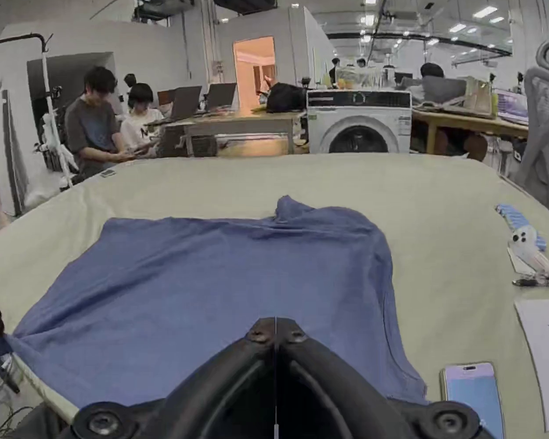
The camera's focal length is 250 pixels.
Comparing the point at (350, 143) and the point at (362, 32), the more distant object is the point at (362, 32).
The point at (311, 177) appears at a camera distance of 806 mm.
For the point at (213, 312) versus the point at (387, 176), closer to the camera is the point at (213, 312).
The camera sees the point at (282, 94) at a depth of 1268 mm.
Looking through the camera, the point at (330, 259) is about 401 mm away.
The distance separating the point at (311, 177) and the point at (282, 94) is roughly 723 mm.
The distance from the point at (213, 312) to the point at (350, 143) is 1279 mm.
